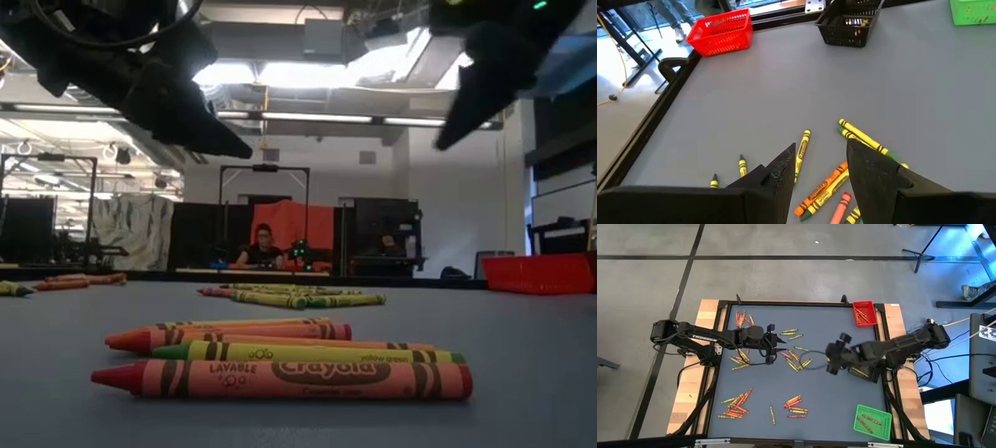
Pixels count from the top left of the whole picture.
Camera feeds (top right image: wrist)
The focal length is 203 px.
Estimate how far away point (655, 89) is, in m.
2.06
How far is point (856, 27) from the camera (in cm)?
37.9
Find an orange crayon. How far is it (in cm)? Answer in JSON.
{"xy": [822, 187], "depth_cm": 23.2}
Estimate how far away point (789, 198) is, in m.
0.09
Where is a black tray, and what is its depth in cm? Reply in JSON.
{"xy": [849, 28], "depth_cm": 38.5}
